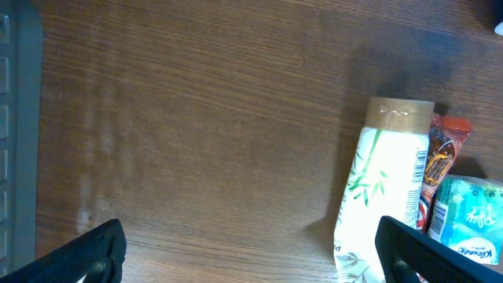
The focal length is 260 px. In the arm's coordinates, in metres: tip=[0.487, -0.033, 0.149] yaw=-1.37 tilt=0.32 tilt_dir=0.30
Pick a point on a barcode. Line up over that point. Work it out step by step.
Barcode: pixel (421, 154)
Where the gripper would land: (256, 153)
Offset right in the image: about 0.129 m
Offset up in the image: about 0.011 m
Image right, in the arm's axes = (cos(yaw), sin(yaw)) = (cos(-1.37), sin(-1.37)) = (0.199, -0.980)
Image up, in the arm's axes = (-sin(yaw), cos(yaw)) = (0.980, 0.199)
Move = offset right * image right + offset up * image up = 0.129 * (0.199, -0.980) + 0.011 * (0.980, 0.199) = (0.036, -0.124) m
New position = tip + move = (0.487, -0.033) + (0.036, -0.124) = (0.523, -0.157) m
Distance to move = sqrt(0.036^2 + (-0.124)^2) = 0.129 m
Lined up before the move (within 0.02 m)? 0.129 >= 0.02, so no
